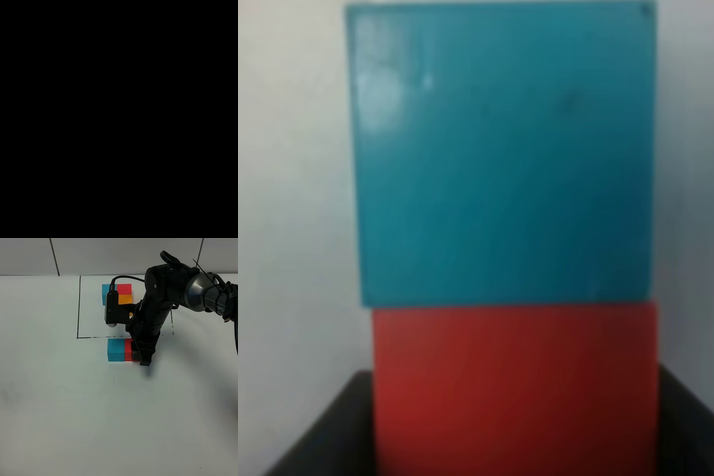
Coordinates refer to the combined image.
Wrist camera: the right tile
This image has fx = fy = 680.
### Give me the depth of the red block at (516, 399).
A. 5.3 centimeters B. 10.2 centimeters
B

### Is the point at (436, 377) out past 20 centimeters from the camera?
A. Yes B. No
B

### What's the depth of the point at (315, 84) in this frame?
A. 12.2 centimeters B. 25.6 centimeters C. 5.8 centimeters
A

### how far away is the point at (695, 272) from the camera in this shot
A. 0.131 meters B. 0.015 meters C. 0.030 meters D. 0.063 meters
A

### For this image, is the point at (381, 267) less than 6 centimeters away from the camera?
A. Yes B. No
B

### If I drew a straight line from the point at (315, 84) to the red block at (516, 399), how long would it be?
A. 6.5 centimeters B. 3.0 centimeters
A

